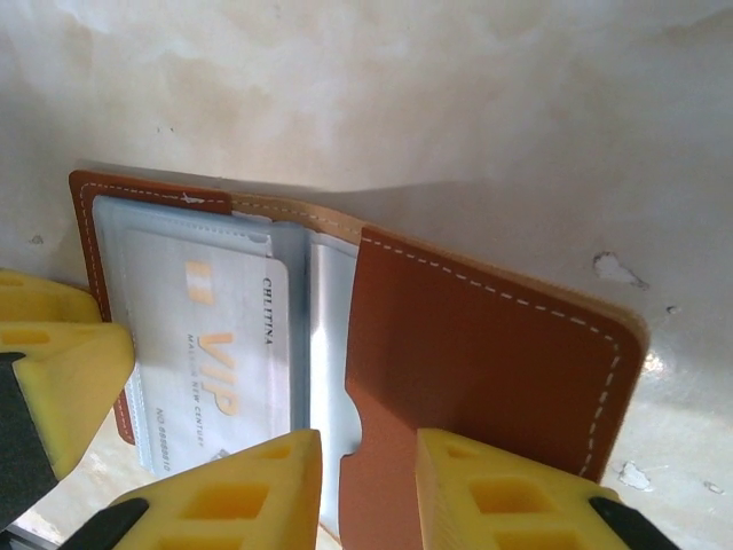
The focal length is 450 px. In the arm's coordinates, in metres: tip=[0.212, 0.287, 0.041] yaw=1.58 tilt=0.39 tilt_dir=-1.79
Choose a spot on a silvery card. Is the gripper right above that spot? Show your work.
Silvery card: pixel (330, 344)
Where the gripper would land: (390, 412)
Gap right in the picture ~ -0.020 m
Gap up in the picture ~ 0.008 m
Picture right, in the arm's axes = (cos(yaw), sin(yaw)) = (cos(1.58), sin(1.58)) = (-0.009, 1.000)
Picture up, in the arm's axes = (-sin(yaw), cos(yaw)) = (-1.000, -0.009)
Move = gap right * picture right + gap up * picture up = -0.020 * (-0.009, 1.000) + 0.008 * (-1.000, -0.009) = (-0.008, -0.020) m
Target = tip + move = (0.212, 0.287) + (-0.008, -0.020) = (0.204, 0.267) m
Length of the move = sqrt((-0.008)**2 + (-0.020)**2) = 0.022 m
Lined up (within 0.02 m)? 0.022 >= 0.02, so no
